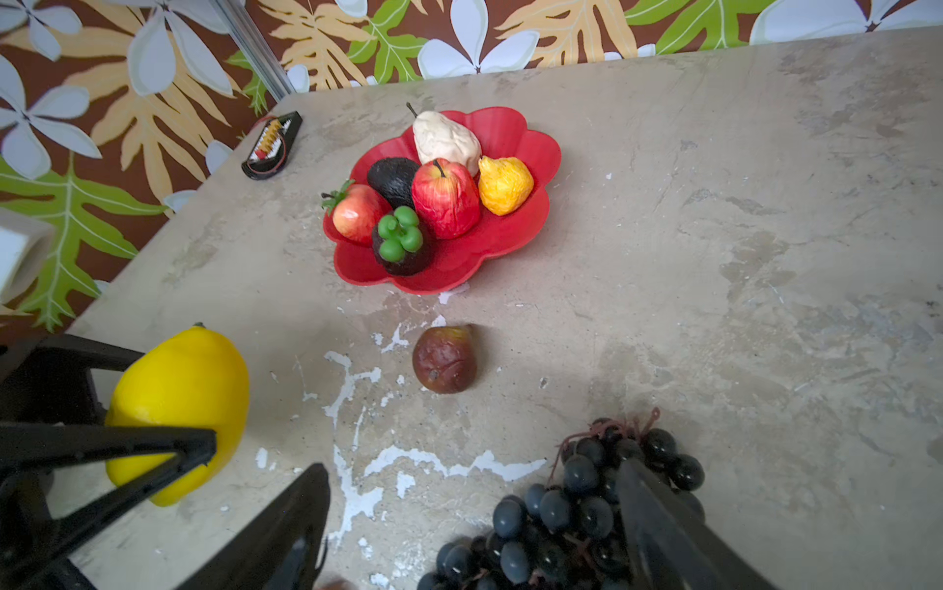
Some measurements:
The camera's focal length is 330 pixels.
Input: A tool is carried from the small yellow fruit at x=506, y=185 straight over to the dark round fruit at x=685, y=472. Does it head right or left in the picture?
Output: right
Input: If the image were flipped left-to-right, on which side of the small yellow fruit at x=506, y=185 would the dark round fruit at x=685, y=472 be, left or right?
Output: left
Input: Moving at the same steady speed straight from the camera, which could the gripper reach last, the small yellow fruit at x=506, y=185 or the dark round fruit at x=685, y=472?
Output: the small yellow fruit
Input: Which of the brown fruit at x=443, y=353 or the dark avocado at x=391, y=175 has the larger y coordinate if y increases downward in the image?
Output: the brown fruit
